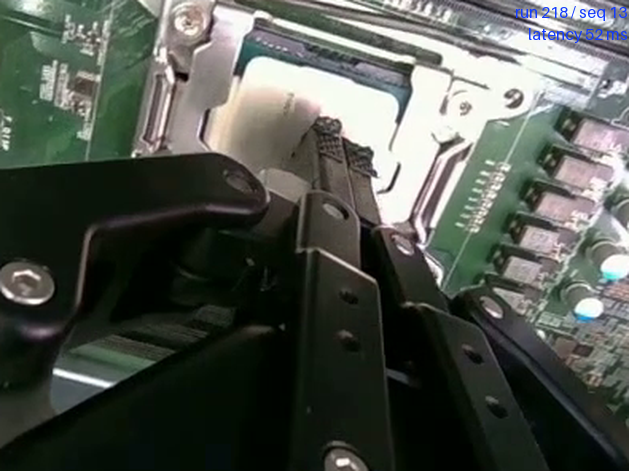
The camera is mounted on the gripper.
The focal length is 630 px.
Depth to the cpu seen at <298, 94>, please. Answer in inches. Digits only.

6.0

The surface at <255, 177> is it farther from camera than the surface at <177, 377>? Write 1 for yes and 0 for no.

1

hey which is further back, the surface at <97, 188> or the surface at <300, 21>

surface at <300, 21>

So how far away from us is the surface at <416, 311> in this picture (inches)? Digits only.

4.0

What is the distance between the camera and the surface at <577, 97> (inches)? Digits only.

6.3

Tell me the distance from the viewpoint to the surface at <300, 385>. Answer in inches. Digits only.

2.8

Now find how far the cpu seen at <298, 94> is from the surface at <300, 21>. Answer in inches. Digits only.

0.7

